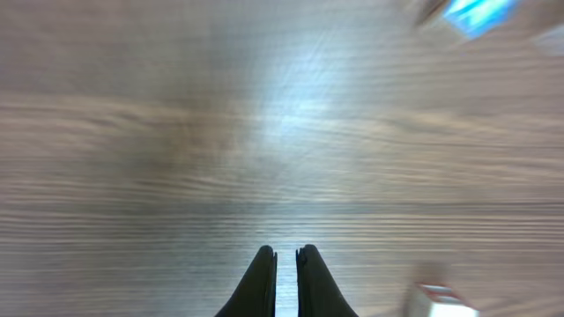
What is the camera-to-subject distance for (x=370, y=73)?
213 mm

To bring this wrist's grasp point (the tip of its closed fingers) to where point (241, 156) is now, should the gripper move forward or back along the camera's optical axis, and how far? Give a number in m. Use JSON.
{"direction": "forward", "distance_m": 0.115}

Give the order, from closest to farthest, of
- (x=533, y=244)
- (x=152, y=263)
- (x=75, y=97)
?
(x=75, y=97)
(x=152, y=263)
(x=533, y=244)

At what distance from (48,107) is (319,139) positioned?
0.19 metres

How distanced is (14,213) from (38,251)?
31mm

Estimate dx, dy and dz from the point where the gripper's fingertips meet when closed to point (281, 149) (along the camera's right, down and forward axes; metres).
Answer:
(0.000, -0.041, 0.117)

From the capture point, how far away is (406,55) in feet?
0.70

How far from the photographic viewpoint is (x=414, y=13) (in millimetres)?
210

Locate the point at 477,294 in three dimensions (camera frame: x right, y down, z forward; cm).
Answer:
(17.5, 12.2, 25.4)

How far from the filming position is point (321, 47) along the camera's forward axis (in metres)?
0.20

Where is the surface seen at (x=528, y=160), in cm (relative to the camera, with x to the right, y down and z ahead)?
(20.9, 0.1, 24.1)

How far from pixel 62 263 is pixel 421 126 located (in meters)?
0.29

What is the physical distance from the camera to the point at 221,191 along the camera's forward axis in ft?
0.69

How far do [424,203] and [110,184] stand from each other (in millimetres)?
241

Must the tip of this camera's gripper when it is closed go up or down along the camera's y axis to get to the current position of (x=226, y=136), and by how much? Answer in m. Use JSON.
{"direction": "up", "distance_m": 0.050}

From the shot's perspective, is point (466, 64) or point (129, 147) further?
point (466, 64)

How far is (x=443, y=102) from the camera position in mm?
223

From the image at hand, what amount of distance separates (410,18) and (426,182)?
0.13 metres

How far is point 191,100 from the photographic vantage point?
20.0 centimetres

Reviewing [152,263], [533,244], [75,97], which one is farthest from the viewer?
[533,244]

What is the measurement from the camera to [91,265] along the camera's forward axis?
0.682 feet

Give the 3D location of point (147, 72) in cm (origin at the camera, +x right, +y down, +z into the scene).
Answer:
(-9.2, -5.9, 19.3)

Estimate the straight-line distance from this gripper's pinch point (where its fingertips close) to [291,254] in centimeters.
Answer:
13.7

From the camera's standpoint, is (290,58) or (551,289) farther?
(551,289)

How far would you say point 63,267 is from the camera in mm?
205

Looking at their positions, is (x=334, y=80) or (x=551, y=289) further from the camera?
(x=551, y=289)

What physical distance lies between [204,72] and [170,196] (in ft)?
0.30
